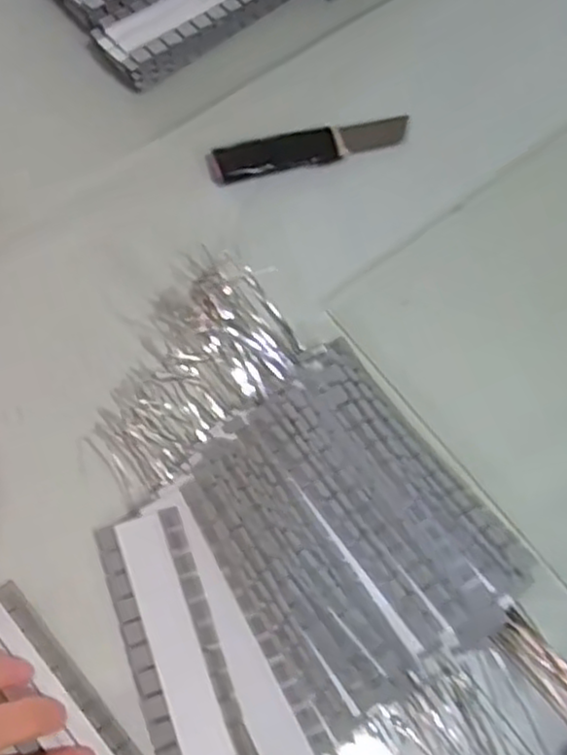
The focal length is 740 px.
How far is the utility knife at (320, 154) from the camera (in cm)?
40.4
